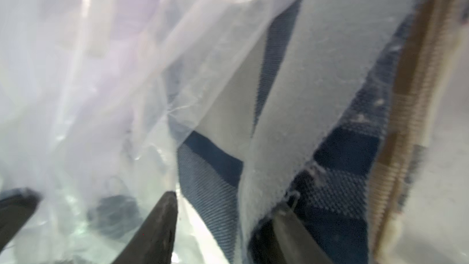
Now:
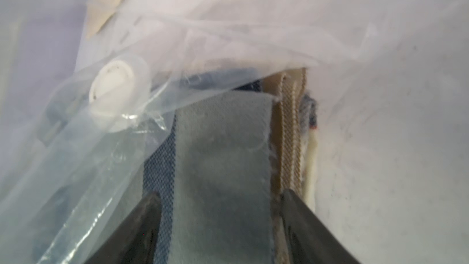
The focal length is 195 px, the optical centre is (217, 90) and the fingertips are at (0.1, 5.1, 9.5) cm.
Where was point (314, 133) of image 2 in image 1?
[463, 30]
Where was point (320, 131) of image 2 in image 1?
out of view
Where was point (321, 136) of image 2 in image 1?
out of view
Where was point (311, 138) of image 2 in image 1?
[456, 36]
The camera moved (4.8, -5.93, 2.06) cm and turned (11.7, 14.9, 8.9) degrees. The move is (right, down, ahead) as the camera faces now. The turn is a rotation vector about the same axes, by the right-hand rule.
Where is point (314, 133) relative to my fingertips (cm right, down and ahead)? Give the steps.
Match in image 1: (463, 30)
Lens distortion: small, but non-square pixels can throw off triangulation
Depth ≈ 17.3 cm
Right of the camera ≈ 8.7 cm
Down from the camera ≈ 3.5 cm
From the fingertips = (right, down, depth) - fingertips = (8.7, 3.5, 17.3) - (0.1, 5.1, 9.5) = (8.6, -1.6, 7.8) cm
Between the fingers? no
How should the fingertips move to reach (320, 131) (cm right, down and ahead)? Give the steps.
Match in image 1: out of view, so can't triangulate
Depth ≈ 17.6 cm
Right of the camera ≈ 9.3 cm
Down from the camera ≈ 3.4 cm
From the fingertips = (right, down, depth) - fingertips = (9.3, 3.4, 17.6) - (0.1, 5.1, 9.5) = (9.2, -1.7, 8.1) cm
Between the fingers? no
